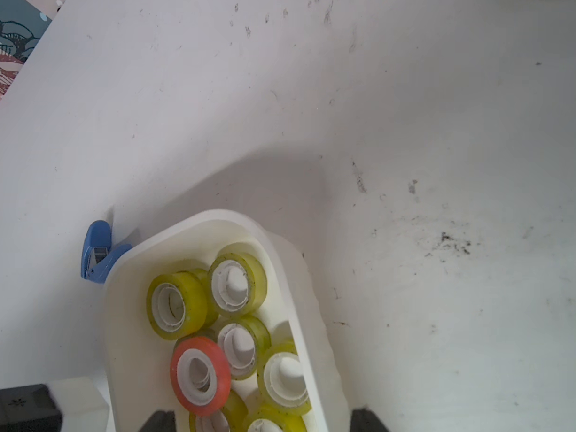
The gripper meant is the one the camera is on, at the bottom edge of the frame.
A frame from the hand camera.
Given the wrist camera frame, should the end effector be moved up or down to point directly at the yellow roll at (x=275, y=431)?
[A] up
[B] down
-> B
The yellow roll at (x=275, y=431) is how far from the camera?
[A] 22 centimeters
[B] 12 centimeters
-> A
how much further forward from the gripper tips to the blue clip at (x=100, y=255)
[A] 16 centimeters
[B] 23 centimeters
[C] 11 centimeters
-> B
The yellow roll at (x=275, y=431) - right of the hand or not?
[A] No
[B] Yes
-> B
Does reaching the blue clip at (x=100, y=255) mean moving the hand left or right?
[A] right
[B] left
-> B
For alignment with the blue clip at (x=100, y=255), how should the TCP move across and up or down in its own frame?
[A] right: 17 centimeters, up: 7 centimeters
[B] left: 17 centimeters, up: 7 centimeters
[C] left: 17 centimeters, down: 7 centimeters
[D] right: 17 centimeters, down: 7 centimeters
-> C
